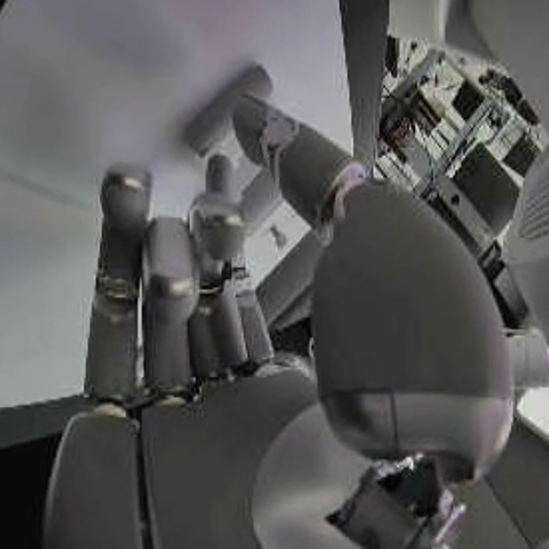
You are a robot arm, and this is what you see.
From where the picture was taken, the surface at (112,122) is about 9.6 centimetres away.
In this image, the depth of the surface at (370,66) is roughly 19.9 centimetres.
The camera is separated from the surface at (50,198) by 9.8 centimetres.
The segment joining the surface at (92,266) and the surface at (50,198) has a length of 5.4 centimetres.
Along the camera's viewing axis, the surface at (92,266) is 14.6 centimetres out.
